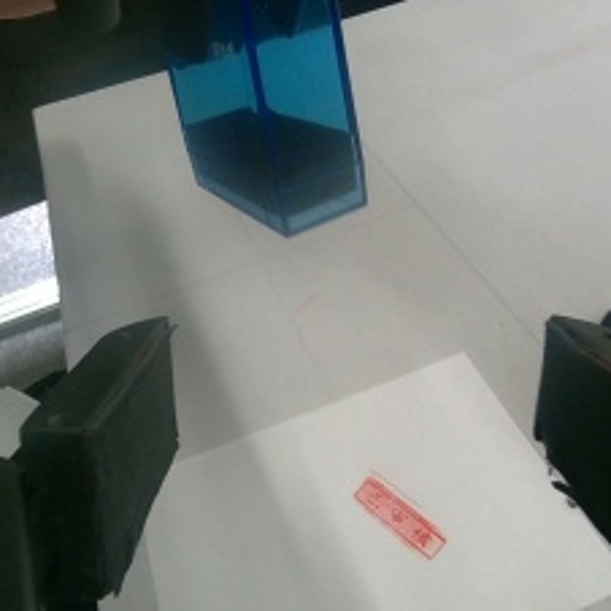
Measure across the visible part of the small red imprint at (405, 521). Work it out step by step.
Actual size ≈ 3.5 cm
Opposite edges: (363, 486), (440, 550)
Size in the image = √((440 − 363)² + (550 − 486)²) = 100 px
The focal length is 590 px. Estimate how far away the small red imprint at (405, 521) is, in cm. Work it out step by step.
Depth = focal length × actual size / size in the image = 590 × 3.5 / 100 = 20.6 cm
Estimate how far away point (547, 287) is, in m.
0.27
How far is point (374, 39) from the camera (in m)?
0.45
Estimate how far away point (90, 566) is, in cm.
7.2
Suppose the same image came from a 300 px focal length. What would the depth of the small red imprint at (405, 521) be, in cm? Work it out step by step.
Depth = focal length × actual size / size in the image = 300 × 3.5 / 100 = 10.5 cm
